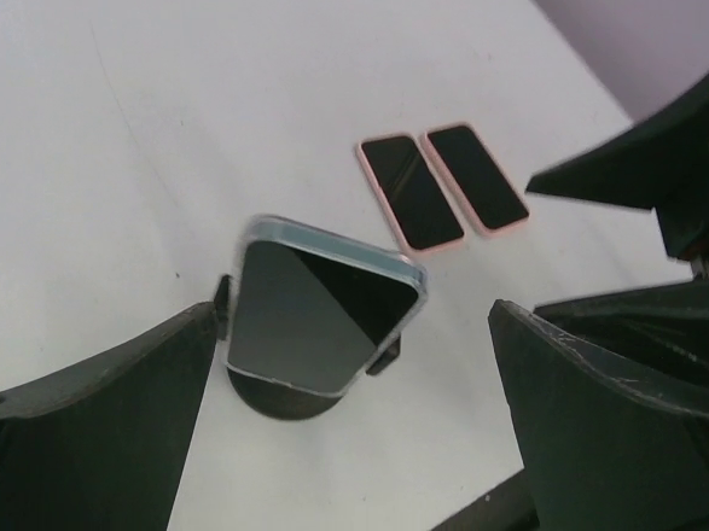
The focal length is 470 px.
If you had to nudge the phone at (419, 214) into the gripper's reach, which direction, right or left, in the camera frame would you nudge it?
left
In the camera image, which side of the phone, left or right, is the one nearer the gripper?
left
